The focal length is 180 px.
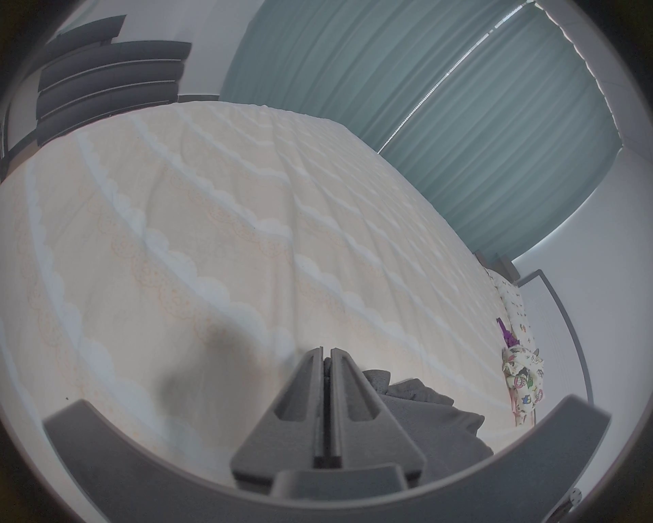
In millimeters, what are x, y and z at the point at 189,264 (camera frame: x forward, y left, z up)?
(96, 86, -1)

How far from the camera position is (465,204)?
47.03 inches

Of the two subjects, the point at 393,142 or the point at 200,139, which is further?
the point at 393,142

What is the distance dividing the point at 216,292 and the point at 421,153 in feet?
5.029

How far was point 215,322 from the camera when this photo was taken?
0.088 m

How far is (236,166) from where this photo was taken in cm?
17.1

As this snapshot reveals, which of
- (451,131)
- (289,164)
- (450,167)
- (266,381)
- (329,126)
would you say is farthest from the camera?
(450,167)

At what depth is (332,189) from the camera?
10.39 inches

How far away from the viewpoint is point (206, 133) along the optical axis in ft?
0.570

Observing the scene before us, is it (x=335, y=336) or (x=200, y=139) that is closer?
(x=335, y=336)

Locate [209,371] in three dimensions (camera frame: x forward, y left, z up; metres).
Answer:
(0.072, 0.060, -0.057)

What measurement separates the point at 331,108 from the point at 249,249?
1528mm

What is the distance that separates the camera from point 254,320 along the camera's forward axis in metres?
0.101

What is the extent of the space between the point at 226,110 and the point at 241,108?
70 mm

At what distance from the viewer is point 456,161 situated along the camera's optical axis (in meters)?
1.032

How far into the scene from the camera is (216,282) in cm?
10.0

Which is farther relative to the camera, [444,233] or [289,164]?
[444,233]

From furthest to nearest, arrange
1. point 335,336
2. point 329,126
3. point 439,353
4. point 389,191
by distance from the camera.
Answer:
point 329,126 → point 389,191 → point 439,353 → point 335,336

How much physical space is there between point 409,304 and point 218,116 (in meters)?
0.417

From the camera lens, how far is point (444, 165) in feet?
3.575

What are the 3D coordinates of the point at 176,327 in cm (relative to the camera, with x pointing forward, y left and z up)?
(7.4, 8.0, -3.5)

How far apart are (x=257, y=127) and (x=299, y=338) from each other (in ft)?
1.145

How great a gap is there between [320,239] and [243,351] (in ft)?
0.406
